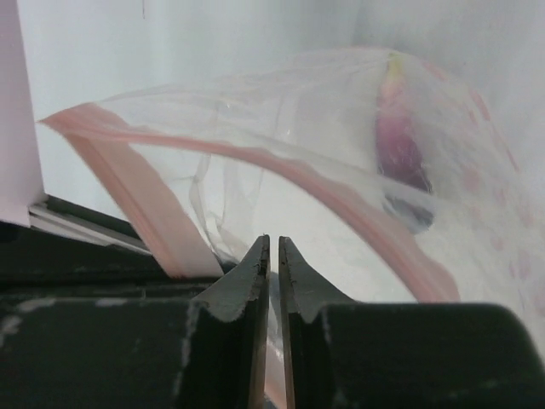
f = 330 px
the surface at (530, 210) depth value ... 32.2 cm
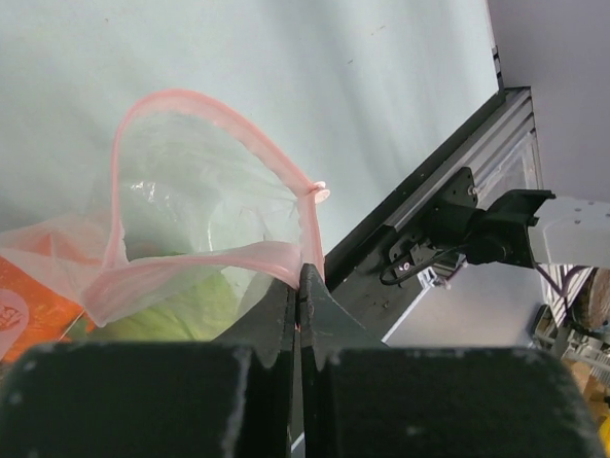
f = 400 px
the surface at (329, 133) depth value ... 42.1 cm
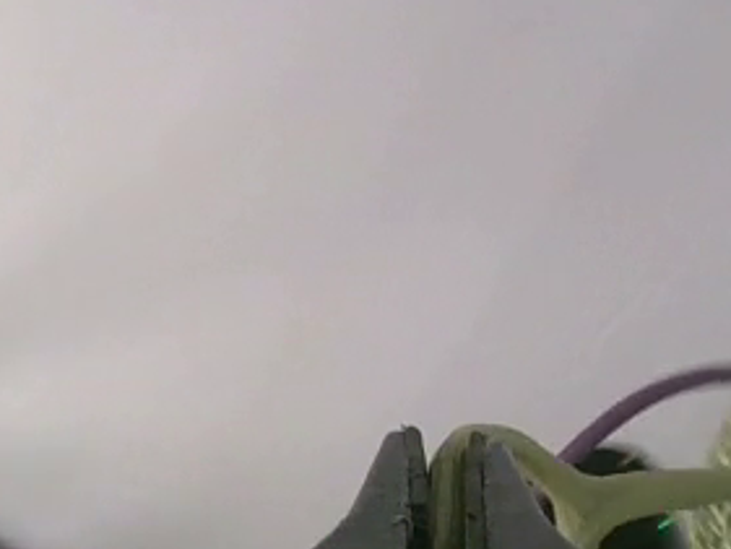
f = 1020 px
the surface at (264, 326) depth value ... 85.6 cm
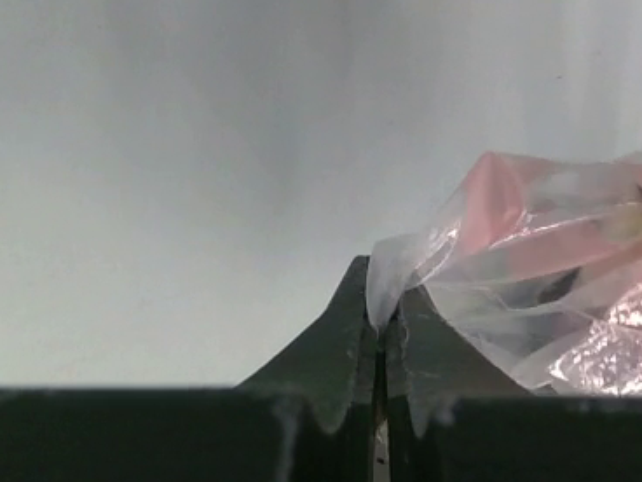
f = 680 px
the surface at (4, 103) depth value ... 27.1 cm
